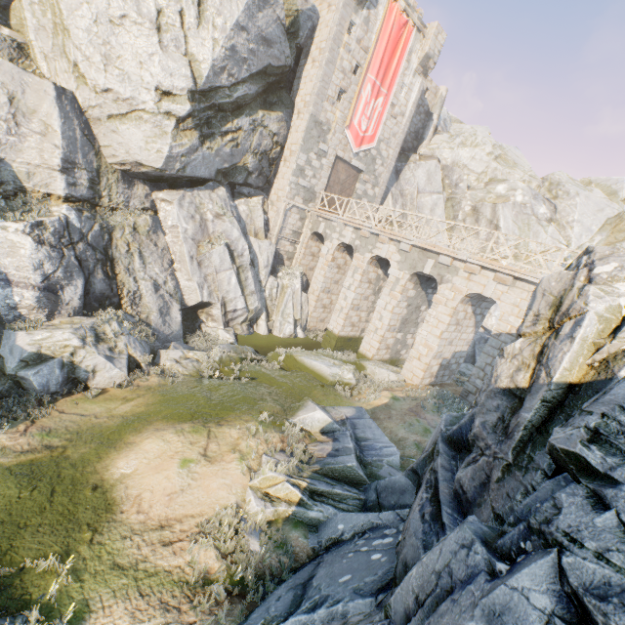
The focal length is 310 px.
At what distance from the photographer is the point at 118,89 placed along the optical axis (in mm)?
14125

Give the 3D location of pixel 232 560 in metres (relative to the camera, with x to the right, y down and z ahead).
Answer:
(-1.60, 4.97, 6.28)

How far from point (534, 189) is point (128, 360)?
37837 millimetres

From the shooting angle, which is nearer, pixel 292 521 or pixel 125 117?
pixel 292 521

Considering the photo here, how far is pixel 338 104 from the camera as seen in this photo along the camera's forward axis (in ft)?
67.4

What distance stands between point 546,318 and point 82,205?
16648 mm

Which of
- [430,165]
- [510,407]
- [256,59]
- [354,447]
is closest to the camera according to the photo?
[510,407]

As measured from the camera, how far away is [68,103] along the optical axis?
536 inches

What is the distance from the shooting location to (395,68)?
21.9m

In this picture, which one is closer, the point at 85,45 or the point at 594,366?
the point at 594,366

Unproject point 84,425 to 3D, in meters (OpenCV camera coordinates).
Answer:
(-6.53, 3.23, 8.95)

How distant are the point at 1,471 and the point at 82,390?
349 centimetres

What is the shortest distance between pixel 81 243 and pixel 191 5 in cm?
1206

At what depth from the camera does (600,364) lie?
3.79 meters

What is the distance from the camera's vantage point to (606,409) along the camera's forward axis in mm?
2971

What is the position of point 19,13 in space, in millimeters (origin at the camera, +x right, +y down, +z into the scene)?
(-12919, -13177, 13758)

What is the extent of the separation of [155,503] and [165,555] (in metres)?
1.17

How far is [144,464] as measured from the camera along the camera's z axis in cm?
782

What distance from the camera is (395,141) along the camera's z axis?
80.8 ft

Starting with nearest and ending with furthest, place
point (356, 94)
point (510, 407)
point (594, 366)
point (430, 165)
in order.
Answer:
point (594, 366)
point (510, 407)
point (356, 94)
point (430, 165)

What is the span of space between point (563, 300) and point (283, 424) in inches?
314

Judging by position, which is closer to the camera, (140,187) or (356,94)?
(140,187)

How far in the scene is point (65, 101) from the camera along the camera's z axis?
1352 cm
